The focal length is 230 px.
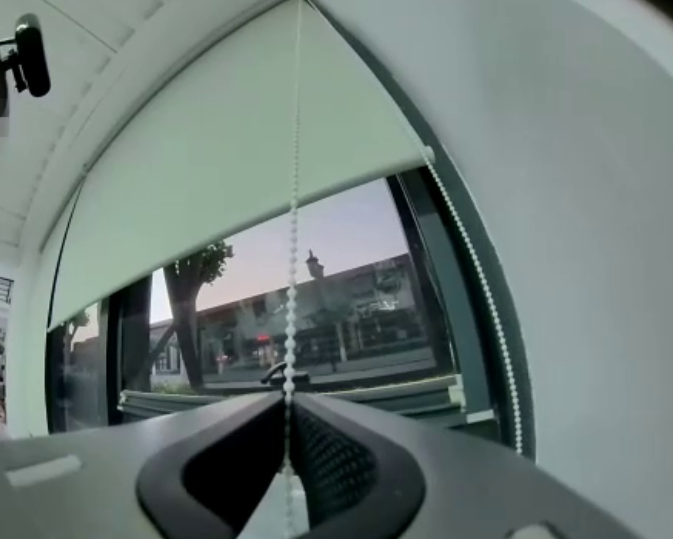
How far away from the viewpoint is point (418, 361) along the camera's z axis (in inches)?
12.17

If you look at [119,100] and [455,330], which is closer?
[455,330]

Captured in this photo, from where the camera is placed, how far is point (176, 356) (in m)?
0.430

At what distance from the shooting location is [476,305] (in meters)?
0.273

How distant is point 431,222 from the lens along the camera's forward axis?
317 mm

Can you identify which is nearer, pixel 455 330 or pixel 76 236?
pixel 455 330

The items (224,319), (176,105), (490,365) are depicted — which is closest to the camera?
(490,365)

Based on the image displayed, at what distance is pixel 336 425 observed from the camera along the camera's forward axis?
0.230ft

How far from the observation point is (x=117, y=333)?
456mm

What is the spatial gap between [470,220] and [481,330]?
13.1 cm

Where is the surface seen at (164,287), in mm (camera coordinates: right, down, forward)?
(-448, 43, 502)

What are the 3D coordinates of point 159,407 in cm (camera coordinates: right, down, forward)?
(-37.5, 30.5, 36.4)

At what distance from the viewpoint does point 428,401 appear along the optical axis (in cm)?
26.4

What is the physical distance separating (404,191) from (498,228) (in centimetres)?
14.0

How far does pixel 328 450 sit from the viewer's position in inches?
2.80

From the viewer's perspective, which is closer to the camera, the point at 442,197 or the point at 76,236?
the point at 442,197

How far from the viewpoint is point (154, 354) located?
44.8 cm

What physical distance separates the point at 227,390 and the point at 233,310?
0.518 feet

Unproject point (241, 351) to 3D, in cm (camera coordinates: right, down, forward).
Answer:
(-17.5, 15.5, 39.2)

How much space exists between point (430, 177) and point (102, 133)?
1.746 metres

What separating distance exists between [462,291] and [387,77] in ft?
1.317

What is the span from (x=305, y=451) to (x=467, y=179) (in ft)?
1.101

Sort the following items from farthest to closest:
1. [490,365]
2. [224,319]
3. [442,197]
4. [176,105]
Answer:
[176,105] → [224,319] → [442,197] → [490,365]
